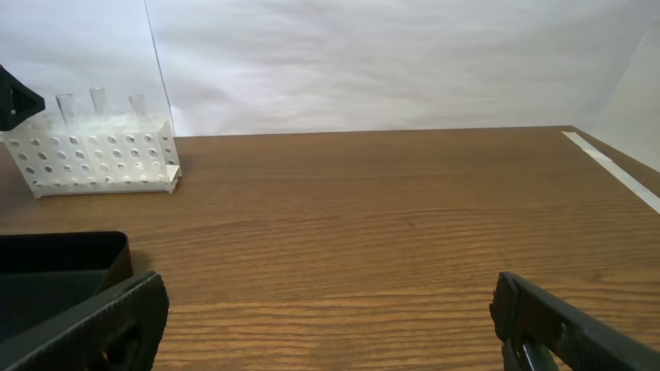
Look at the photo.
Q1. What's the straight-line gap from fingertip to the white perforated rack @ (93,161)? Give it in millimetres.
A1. 448 millimetres

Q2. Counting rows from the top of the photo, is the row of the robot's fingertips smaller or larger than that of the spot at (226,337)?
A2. smaller

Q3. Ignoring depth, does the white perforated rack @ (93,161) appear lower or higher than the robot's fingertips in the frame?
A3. higher

